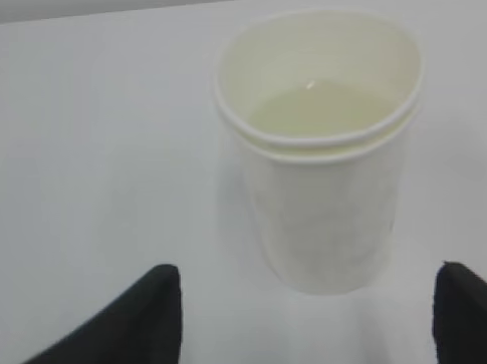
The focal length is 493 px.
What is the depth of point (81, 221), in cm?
23.3
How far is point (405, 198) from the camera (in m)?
0.227
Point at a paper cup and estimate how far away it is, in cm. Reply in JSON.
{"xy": [318, 168], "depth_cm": 13.6}
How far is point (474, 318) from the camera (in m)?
0.095
